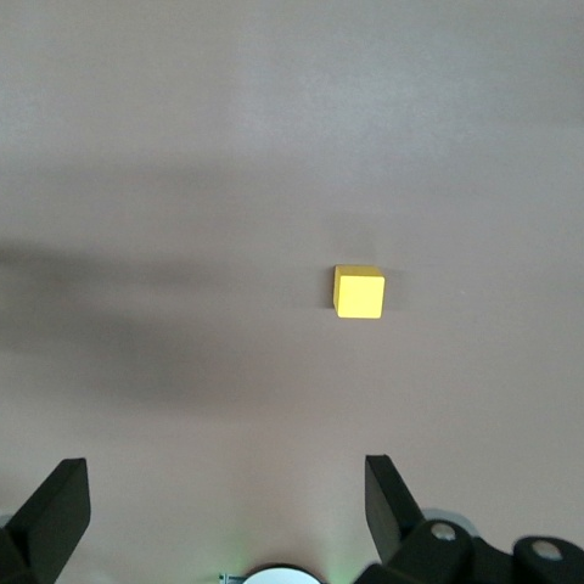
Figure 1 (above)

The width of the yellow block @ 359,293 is 5.5 cm.
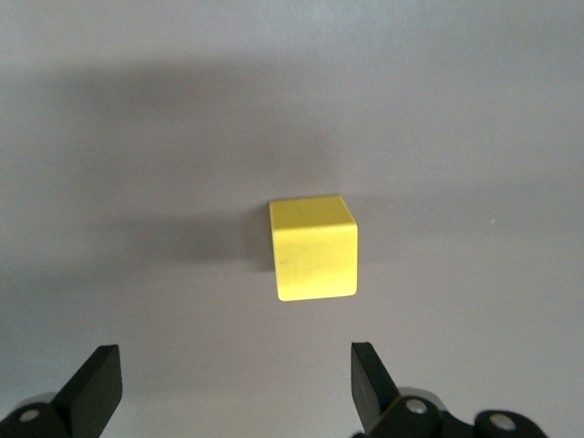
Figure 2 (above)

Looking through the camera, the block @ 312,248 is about 21.5 cm away.
